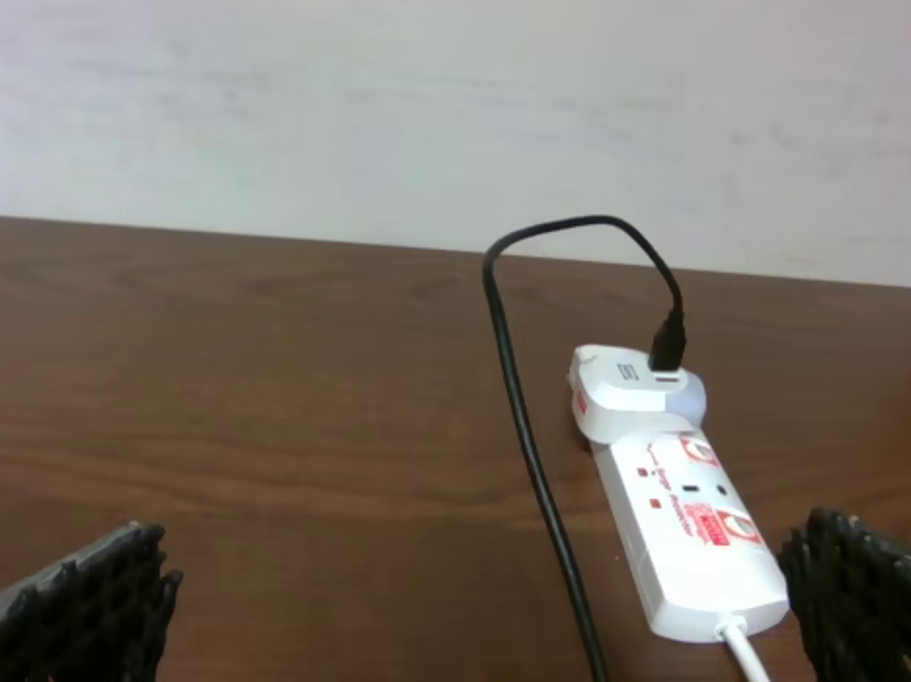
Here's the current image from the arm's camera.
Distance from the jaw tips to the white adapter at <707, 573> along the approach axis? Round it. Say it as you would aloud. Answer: thirteen centimetres
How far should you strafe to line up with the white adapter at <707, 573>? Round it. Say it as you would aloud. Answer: ten centimetres right
